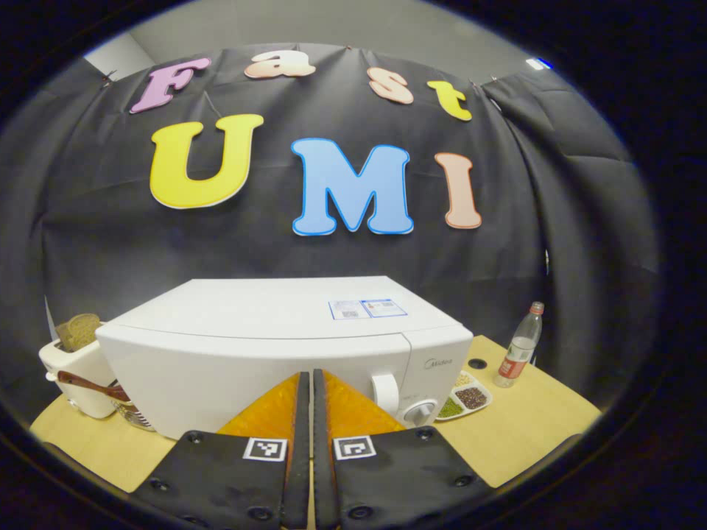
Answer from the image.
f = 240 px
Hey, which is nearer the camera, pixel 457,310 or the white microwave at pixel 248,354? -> white microwave at pixel 248,354
